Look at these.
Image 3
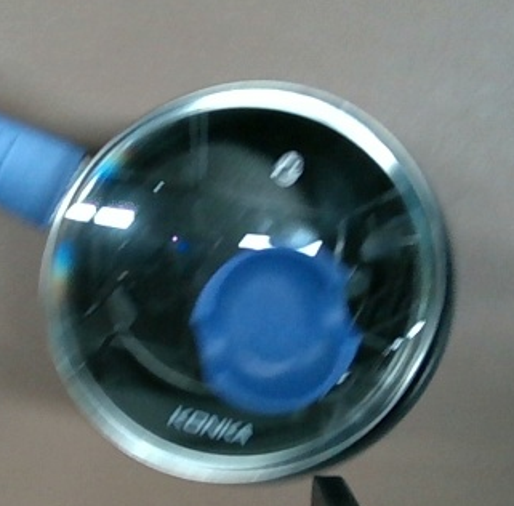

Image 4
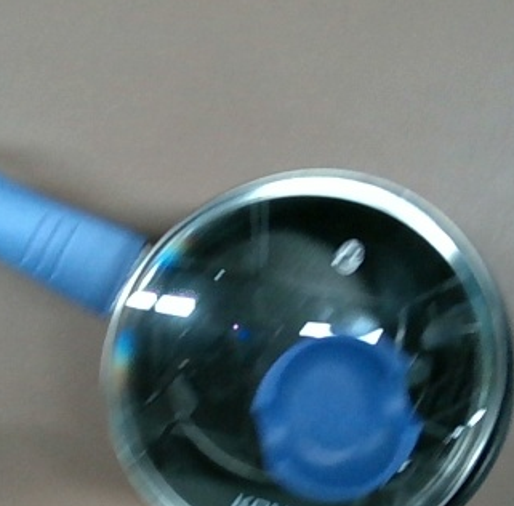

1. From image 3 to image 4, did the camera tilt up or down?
Up
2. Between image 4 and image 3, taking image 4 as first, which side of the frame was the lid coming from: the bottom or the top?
The bottom
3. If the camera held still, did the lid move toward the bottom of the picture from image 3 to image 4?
Yes
